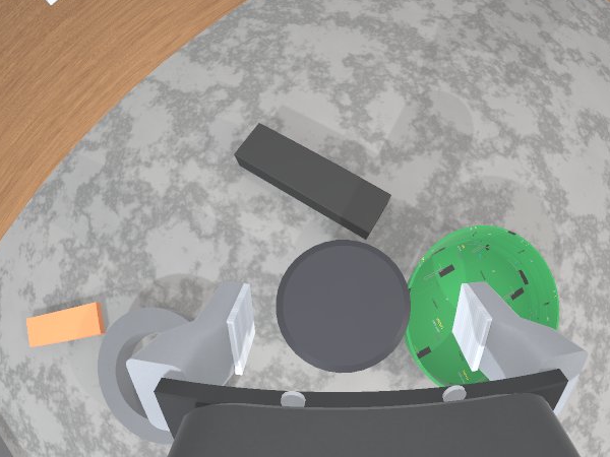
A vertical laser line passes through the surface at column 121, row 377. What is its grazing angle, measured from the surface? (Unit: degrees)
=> about 1°
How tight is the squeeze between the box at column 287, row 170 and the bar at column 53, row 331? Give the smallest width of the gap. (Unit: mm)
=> about 190 mm
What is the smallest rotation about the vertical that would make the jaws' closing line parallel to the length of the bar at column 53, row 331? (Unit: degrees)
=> about 17°
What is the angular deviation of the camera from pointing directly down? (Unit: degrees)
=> about 16°
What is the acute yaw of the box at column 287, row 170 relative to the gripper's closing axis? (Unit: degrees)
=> about 31°
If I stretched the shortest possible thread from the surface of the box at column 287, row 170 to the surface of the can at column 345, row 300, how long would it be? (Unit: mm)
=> about 34 mm
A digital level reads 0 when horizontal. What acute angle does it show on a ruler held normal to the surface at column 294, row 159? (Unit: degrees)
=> about 90°
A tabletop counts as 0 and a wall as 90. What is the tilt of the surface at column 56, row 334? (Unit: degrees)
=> about 0°
